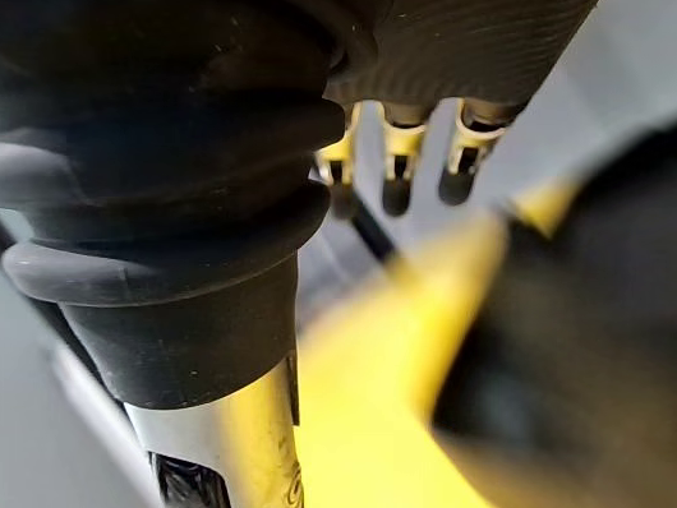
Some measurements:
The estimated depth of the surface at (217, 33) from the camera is 46 millimeters.
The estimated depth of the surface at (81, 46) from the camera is 41 millimeters.
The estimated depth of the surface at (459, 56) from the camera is 74 millimeters.
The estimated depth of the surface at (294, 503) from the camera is 92 millimeters.
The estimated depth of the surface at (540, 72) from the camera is 84 millimeters.
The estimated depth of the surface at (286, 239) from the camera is 62 millimeters.
